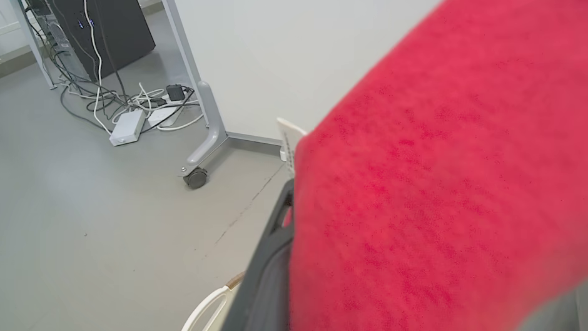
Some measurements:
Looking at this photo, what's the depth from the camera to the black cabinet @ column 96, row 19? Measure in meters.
around 1.62 metres
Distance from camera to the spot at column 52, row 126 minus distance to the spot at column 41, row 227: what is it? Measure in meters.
around 0.51 metres
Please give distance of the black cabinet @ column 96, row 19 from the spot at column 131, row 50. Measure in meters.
around 0.32 metres
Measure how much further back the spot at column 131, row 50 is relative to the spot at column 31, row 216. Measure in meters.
around 1.02 metres
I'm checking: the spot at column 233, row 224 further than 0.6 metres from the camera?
yes
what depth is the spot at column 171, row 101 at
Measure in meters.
around 1.35 metres
